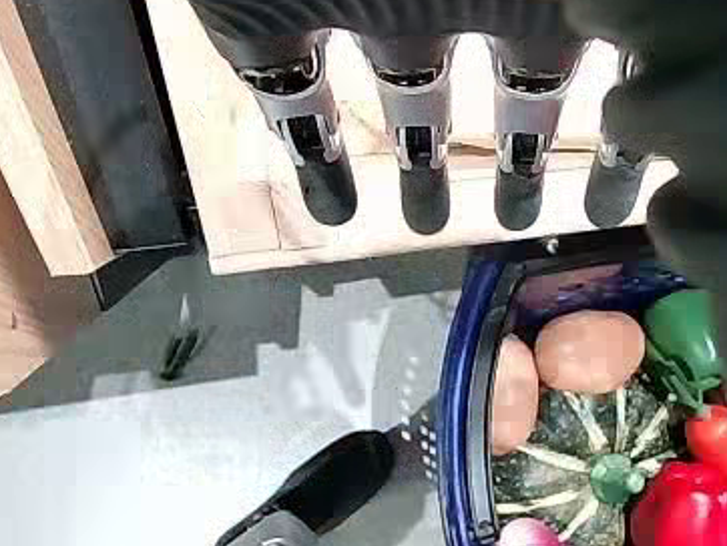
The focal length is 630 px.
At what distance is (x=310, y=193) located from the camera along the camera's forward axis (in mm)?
165

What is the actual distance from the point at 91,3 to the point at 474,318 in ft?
0.680

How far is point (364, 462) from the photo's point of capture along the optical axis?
617mm

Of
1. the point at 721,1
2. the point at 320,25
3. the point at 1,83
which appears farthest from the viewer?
the point at 1,83

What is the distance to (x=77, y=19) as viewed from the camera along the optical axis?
0.809 ft

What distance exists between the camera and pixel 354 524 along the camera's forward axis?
0.634 meters

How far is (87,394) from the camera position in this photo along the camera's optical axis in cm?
64.9

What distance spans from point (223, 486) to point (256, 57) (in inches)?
23.55

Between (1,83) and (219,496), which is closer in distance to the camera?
(1,83)

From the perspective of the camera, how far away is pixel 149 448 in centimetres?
64.2

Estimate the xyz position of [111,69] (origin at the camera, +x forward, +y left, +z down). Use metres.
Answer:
(0.260, 0.088, -0.071)

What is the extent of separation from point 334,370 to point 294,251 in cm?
44.7

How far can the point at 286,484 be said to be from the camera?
2.003 ft

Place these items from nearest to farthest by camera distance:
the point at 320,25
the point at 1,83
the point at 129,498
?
the point at 320,25
the point at 1,83
the point at 129,498

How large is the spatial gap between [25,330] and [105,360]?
39.6cm

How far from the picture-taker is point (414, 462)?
0.649 m

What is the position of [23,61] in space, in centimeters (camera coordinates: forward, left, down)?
(22.7, 10.3, -6.3)

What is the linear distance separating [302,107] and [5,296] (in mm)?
187

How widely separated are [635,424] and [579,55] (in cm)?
41.8

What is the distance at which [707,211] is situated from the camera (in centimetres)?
5.0

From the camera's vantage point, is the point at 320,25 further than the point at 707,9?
Yes

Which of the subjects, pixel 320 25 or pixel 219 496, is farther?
pixel 219 496

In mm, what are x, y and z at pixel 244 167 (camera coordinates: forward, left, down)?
(220, 37, -33)
